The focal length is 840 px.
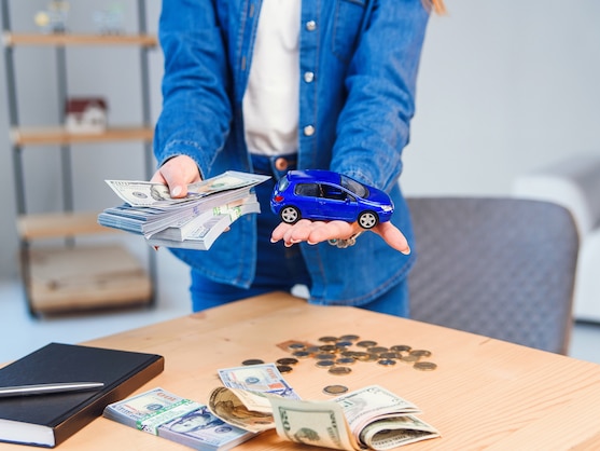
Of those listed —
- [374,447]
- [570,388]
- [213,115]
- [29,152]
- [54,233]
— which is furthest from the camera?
[29,152]

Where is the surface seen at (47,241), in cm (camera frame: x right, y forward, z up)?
(-134, 443, -8)

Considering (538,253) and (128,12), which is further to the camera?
(128,12)

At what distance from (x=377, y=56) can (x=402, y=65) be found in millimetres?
59

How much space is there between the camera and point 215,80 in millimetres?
1410

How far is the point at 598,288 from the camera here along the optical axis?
3.33 metres

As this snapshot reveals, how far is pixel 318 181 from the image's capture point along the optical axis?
3.75ft

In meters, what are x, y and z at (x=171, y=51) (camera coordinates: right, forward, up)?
(-0.22, 1.45, 0.30)

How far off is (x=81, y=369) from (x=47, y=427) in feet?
0.54

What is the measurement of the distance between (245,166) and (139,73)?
3.16m

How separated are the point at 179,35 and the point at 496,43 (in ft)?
10.8

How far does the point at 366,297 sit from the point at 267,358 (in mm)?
330

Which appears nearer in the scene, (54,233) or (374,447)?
(374,447)

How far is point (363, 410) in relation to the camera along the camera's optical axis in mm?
912

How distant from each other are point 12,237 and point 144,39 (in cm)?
135

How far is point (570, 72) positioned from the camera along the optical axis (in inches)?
177

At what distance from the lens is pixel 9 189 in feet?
14.0

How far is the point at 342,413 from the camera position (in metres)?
0.83

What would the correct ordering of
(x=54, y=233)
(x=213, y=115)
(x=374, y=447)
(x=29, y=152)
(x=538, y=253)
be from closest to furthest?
(x=374, y=447), (x=213, y=115), (x=538, y=253), (x=54, y=233), (x=29, y=152)

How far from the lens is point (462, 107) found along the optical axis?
4.43 m

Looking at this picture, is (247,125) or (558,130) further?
(558,130)

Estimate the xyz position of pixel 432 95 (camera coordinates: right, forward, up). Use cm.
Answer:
(69, 439, 68)

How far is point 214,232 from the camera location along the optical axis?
3.51ft
